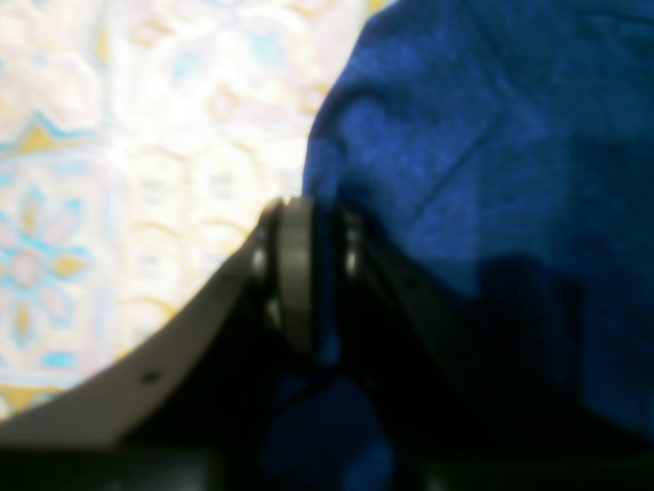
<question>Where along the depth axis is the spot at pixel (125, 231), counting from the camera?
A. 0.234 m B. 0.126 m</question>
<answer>B</answer>
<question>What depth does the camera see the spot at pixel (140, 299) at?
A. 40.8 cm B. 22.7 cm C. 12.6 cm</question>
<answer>C</answer>
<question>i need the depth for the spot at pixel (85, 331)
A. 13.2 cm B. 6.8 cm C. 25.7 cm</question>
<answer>A</answer>
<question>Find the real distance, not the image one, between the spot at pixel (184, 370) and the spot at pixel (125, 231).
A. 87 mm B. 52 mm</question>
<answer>A</answer>
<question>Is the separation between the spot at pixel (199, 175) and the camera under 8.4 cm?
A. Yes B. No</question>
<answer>B</answer>
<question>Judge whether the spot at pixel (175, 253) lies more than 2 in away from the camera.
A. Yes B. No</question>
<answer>A</answer>
